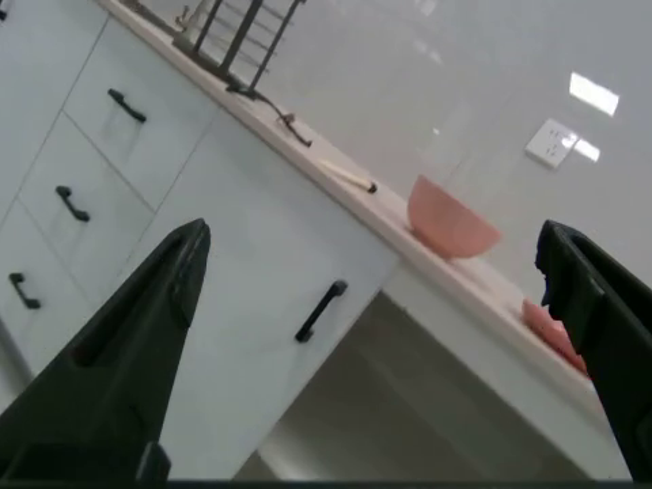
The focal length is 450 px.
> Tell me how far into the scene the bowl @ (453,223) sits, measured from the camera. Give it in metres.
roughly 0.555 metres
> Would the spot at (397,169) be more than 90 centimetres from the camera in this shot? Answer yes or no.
yes
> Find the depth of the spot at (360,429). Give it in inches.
roughly 31.4 inches
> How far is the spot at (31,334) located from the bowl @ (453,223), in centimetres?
roughly 84.5 centimetres
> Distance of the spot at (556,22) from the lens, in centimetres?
roughly 101.7 centimetres
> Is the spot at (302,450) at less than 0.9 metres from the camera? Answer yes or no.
yes
